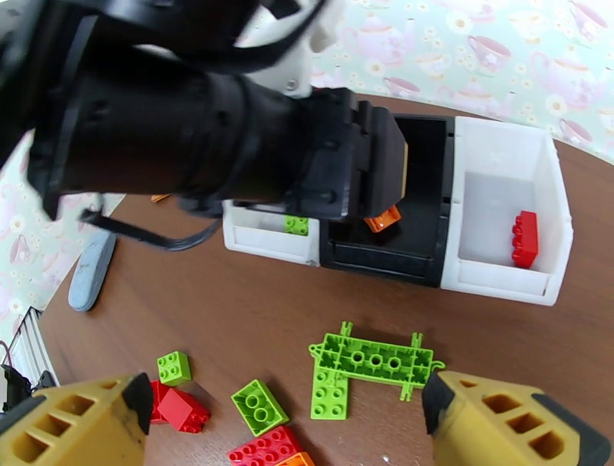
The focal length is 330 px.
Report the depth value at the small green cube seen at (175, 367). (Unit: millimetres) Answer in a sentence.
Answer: The small green cube seen at (175, 367) appears at a camera distance of 307 mm.
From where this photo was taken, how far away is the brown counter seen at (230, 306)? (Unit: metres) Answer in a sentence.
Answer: From where the picture was taken, the brown counter seen at (230, 306) is about 0.357 m away.
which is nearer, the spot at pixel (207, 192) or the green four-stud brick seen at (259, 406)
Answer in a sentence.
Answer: Of the green four-stud brick seen at (259, 406) and the spot at pixel (207, 192), the one nearer the lens is the spot at pixel (207, 192).
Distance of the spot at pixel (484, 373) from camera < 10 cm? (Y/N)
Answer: N
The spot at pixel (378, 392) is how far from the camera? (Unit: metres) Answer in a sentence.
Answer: Along the camera's viewing axis, the spot at pixel (378, 392) is 0.253 m out.
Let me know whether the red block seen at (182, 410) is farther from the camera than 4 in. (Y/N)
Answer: Y
